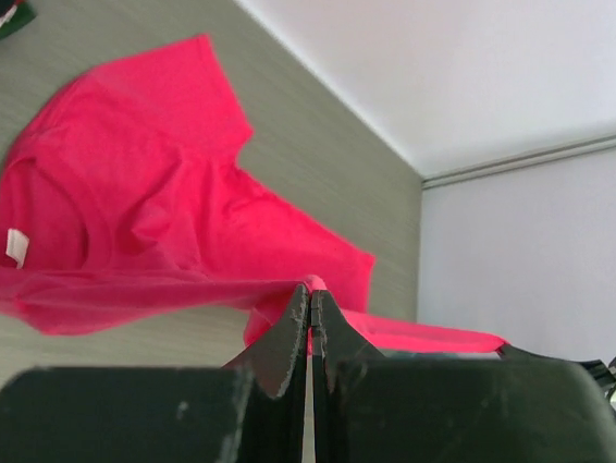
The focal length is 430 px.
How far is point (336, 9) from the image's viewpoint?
0.663 meters

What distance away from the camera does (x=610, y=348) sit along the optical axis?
2.407 ft

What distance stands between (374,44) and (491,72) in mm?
211

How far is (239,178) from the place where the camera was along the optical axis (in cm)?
59.2

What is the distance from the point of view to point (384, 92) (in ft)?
2.703

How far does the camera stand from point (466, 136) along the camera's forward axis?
92.3 centimetres

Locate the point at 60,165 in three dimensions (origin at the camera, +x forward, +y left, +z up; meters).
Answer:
(0.419, 0.239, 0.064)

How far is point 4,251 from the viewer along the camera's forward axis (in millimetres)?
380

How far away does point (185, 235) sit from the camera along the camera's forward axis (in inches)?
20.31

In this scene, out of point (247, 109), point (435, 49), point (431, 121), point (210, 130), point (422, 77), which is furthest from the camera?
point (431, 121)

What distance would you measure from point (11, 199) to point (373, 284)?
0.606 m

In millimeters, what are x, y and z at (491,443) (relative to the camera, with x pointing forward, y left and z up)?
(29, -13, -15)

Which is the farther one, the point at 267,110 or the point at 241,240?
the point at 267,110

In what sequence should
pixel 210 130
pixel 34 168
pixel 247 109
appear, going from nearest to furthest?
pixel 34 168 < pixel 210 130 < pixel 247 109

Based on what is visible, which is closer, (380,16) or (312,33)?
(380,16)

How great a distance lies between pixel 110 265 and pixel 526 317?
2.541ft

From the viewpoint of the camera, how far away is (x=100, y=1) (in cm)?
48.6

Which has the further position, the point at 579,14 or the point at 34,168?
the point at 579,14

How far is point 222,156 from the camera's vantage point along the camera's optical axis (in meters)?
0.576

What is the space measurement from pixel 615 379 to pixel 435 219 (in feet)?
1.971

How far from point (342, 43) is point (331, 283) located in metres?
0.407

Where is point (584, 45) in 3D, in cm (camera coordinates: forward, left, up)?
(65.3, -43.3, 29.1)

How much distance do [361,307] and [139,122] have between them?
49.2 centimetres
